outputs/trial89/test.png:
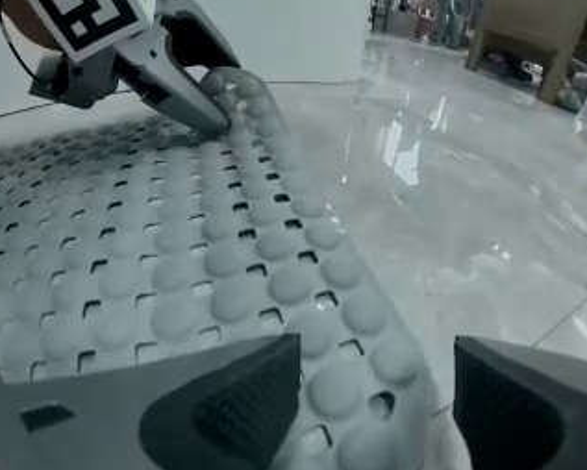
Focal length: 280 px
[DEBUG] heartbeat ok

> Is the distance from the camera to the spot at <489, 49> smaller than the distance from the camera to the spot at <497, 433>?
No
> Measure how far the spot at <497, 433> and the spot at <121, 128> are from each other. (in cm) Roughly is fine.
roughly 37 cm
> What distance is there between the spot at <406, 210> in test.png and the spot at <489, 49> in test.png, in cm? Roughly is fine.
~138 cm
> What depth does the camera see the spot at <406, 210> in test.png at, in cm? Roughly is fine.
Its depth is about 20 cm.
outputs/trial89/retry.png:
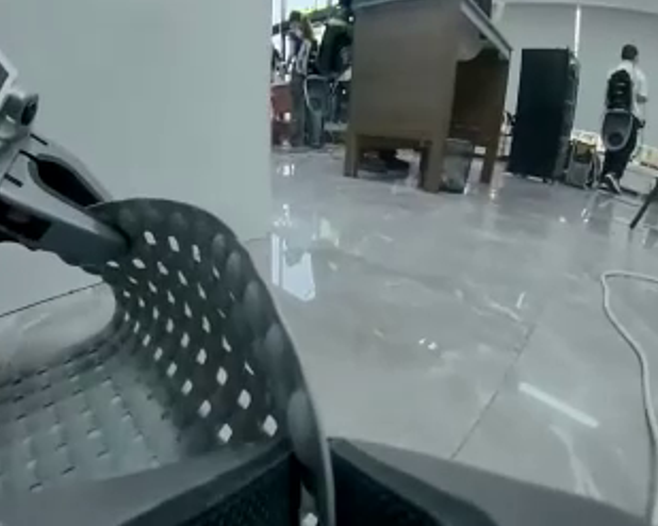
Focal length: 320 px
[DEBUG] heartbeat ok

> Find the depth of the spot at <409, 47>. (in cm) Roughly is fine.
Depth: 108 cm.
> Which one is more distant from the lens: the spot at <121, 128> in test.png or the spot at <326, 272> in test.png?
It would be the spot at <121, 128> in test.png.
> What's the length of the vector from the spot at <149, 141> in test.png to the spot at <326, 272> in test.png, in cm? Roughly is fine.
Best guess: 21 cm.
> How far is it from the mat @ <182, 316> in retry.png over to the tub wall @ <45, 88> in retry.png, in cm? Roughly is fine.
Best guess: 37 cm.
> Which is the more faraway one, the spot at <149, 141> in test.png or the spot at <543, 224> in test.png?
The spot at <149, 141> in test.png, it's more distant.
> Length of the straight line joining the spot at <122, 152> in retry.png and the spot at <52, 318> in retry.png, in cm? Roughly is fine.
I'd say 25 cm.
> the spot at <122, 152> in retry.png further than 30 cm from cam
Yes
